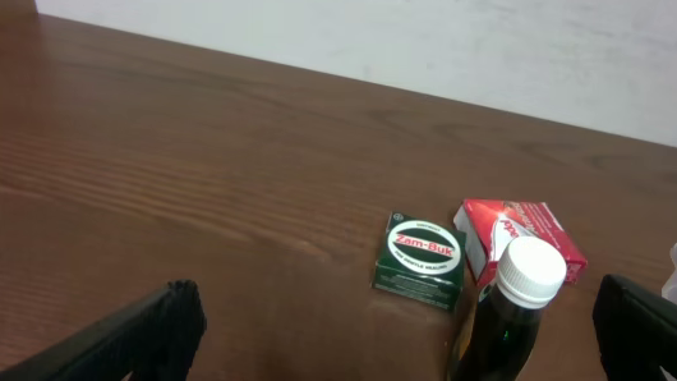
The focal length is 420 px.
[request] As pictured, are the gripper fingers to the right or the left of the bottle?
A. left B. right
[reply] A
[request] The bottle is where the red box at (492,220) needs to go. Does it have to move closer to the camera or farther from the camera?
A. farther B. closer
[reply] B
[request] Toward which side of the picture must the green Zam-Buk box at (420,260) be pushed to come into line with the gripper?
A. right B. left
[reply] B
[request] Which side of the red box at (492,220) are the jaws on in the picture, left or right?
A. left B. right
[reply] A
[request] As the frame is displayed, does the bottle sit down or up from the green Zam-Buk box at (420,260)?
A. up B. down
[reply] B
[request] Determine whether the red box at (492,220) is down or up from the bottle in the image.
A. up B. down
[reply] A
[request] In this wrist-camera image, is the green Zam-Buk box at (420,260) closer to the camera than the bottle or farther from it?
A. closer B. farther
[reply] B
